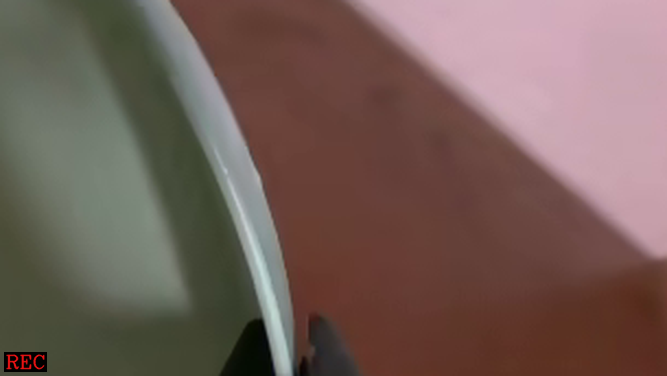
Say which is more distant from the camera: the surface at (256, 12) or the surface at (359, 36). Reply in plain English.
The surface at (359, 36) is further.
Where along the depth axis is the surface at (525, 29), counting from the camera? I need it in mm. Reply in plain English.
I'd estimate 625 millimetres.
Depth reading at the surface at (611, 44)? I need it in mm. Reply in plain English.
Approximately 637 millimetres.
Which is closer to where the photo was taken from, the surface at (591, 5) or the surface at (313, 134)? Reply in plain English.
The nearer one is the surface at (313, 134).
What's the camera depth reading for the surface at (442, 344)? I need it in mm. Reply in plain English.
The surface at (442, 344) sits about 542 millimetres away.
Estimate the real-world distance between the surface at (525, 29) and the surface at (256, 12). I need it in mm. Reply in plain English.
I get 253 millimetres.
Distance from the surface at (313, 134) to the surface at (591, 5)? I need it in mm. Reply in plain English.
About 271 millimetres.
